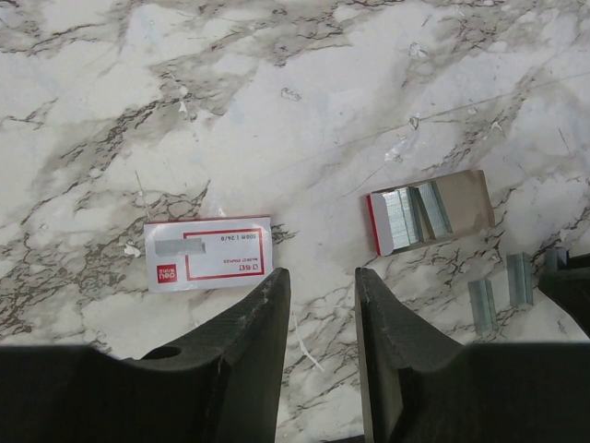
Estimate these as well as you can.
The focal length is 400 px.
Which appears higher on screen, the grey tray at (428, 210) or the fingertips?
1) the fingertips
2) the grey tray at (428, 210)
2) the grey tray at (428, 210)
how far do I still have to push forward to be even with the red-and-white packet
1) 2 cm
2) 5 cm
2) 5 cm
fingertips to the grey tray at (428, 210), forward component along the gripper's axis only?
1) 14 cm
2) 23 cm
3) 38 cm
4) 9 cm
4) 9 cm
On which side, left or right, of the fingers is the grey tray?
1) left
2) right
2) right
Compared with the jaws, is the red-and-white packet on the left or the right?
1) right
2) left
2) left
